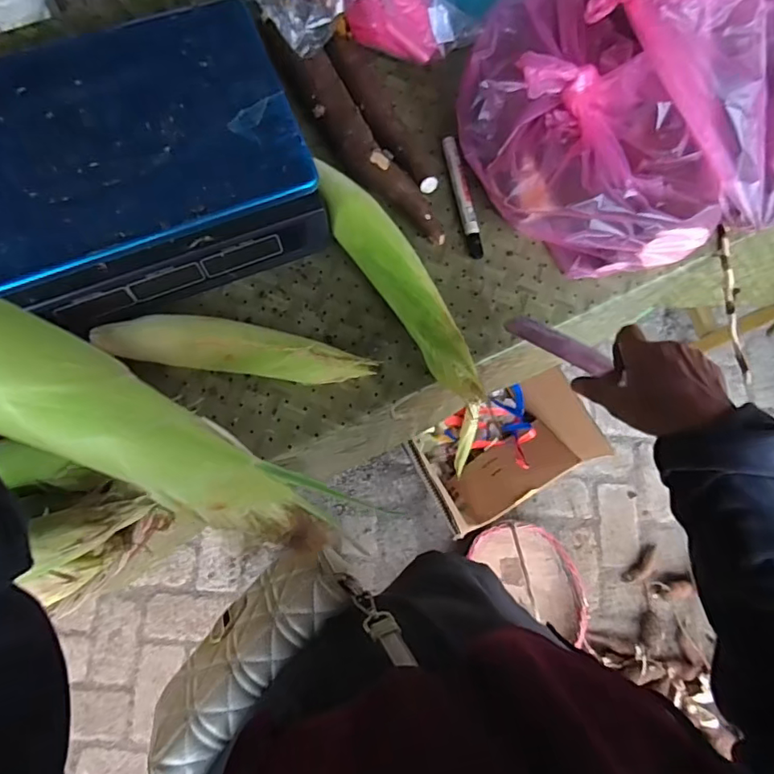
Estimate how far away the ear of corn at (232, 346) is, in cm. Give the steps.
Edges: (94, 328), (376, 366)
Real size ≈ 27.4 cm
Size in the image = √((376 − 94)² + (366 − 328)²) = 285 px
Focal length ≈ 530 px
Depth = focal length × real size ÷ size in the image = 530 × 27.4 ÷ 285 = 51.0 cm
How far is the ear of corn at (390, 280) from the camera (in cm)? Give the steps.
Edges: (315, 160), (483, 397)
Real size ≈ 28.9 cm
Size in the image = √((483 − 315)² + (397 − 160)²) = 291 px
Depth = focal length × real size ÷ size in the image = 530 × 28.9 ÷ 291 = 52.6 cm
